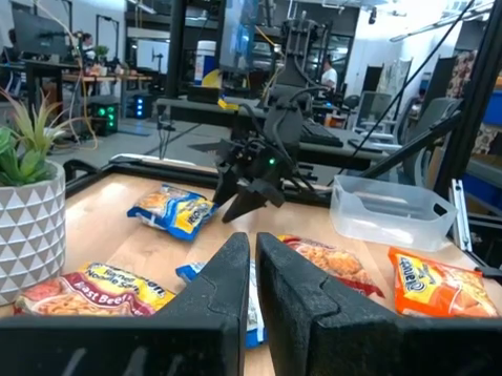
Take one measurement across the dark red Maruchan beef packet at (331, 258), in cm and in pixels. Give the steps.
Actual size ≈ 12.0 cm
Opposite edges: (297, 236), (379, 289)
Size in pixels = √((379 − 297)² + (289 − 236)²) = 98 px
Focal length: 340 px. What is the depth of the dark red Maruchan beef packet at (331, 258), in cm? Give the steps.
Distance from the camera = focal length × actual size ÷ size in pixels = 340 × 12.0 ÷ 98 = 41.6 cm
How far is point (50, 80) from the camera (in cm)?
423.9
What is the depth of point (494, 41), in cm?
60.2
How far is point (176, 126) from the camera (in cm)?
122.3
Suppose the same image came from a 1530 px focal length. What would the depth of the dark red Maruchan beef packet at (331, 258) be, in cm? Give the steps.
Distance from the camera = focal length × actual size ÷ size in pixels = 1530 × 12.0 ÷ 98 = 187.3 cm
